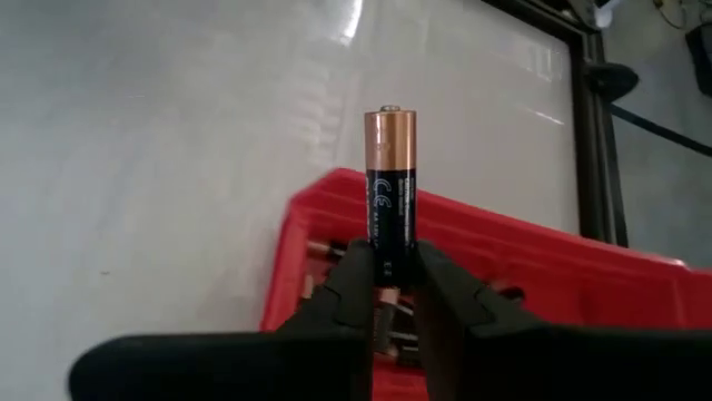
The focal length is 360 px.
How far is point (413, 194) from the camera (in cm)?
9.9
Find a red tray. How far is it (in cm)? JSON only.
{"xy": [592, 283], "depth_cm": 29.9}
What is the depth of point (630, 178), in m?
1.875
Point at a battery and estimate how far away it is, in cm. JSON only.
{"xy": [389, 121], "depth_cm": 9.4}
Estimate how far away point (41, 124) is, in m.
0.230
